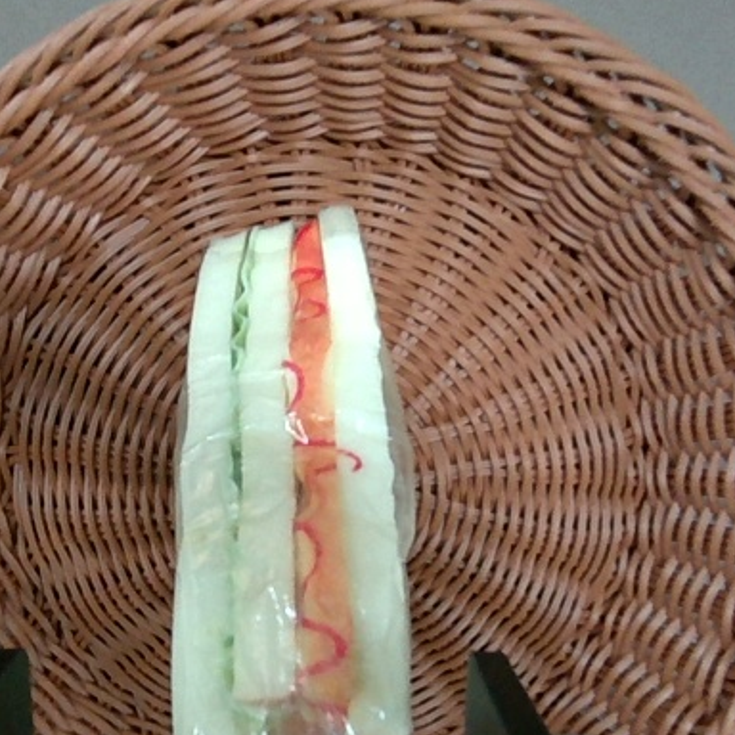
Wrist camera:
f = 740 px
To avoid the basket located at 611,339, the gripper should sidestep left.
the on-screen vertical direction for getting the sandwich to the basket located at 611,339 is up
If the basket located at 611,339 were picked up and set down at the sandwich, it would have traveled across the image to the left.
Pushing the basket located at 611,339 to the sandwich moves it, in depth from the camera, closer
